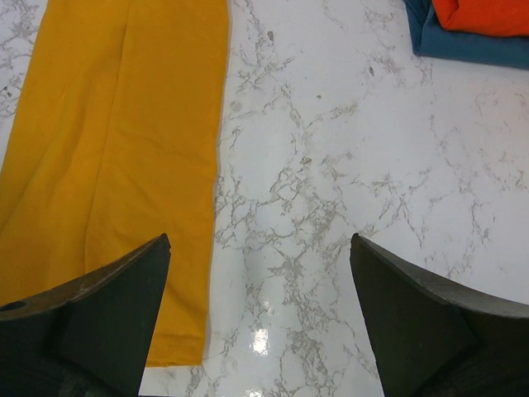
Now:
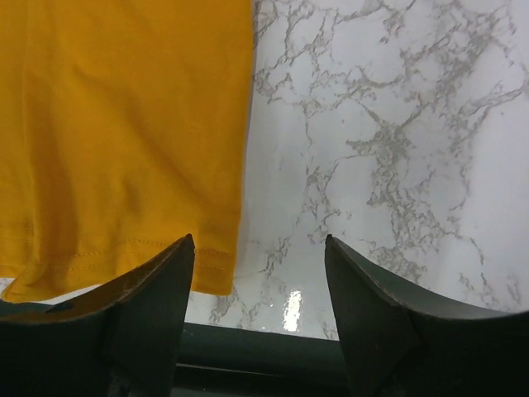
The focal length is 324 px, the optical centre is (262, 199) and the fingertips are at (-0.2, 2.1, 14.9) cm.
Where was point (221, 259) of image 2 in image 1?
[196, 341]
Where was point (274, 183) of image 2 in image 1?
[227, 294]
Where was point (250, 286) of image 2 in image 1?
[213, 364]
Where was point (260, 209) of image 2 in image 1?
[219, 311]
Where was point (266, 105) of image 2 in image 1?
[221, 249]
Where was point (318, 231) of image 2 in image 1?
[255, 323]
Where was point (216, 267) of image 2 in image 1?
[193, 346]
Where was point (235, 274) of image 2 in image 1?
[204, 356]
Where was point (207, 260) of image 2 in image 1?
[187, 342]
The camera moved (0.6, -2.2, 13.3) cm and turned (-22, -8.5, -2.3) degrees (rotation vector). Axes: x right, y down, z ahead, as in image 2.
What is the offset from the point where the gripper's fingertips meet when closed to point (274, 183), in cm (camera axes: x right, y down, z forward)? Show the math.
Match in image 1: (227, 294)
Lens distortion: small, but the point shifts too little to triangulate reliably
Estimated depth: about 17.5 cm
Right of the camera = (x - centre x) * depth / focal length = (274 - 262) * 17.5 / 324 = 0.6 cm
Down from the camera = (y - centre y) * depth / focal length = (183 - 199) * 17.5 / 324 = -0.9 cm
From the fingertips = (right, down, depth) - fingertips = (0.6, -0.9, 17.5) - (-0.2, 2.1, 14.9) = (0.8, -3.0, 2.6) cm
Between the fingers? no
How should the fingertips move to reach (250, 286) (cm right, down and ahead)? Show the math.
Match in image 1: (213, 364)
Lens distortion: small
With the camera's turn undone = (213, 364) rotated by (22, 8.5, 2.3) degrees = (261, 225)
Disparity in y = 225 - 286 = -61 px
Pixels from centre = 225 - 199 = 26 px
Depth = (focal length * move down - pixels from centre * move ahead) / disparity = (324 * (-2.2) - 26 * 13.3) / (-61) = (-712.8 - 345.8) / (-61) = -1058.6 / (-61) = 17.4 cm
Right of the camera = (x - centre x) * depth / focal length = (250 - 262) * 17.4 / 324 = -0.6 cm
Down from the camera = (y - centre y) * depth / focal length = (286 - 199) * 17.4 / 324 = 4.7 cm
From the fingertips = (right, down, depth) - fingertips = (-0.6, 4.7, 17.4) - (-0.2, 2.1, 14.9) = (-0.4, 2.6, 2.5) cm
Between the fingers? no
